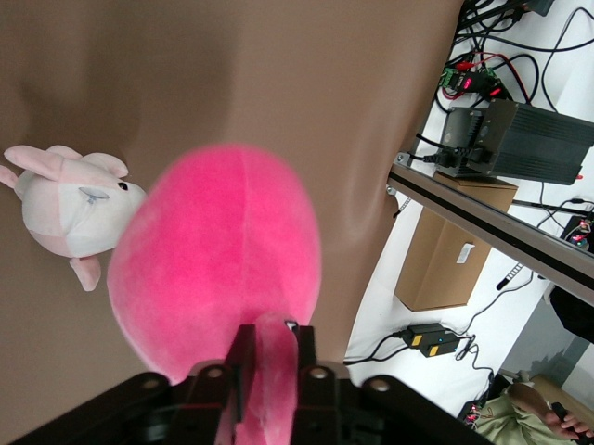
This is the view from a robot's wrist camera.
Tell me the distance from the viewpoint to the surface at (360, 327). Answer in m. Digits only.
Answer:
0.851
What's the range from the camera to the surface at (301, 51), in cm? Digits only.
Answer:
51.2
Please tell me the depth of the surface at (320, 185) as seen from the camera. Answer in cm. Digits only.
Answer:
62.0
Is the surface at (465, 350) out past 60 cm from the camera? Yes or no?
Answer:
yes
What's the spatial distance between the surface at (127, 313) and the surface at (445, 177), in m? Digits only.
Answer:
0.654
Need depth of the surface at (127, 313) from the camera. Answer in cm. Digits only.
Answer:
18.5
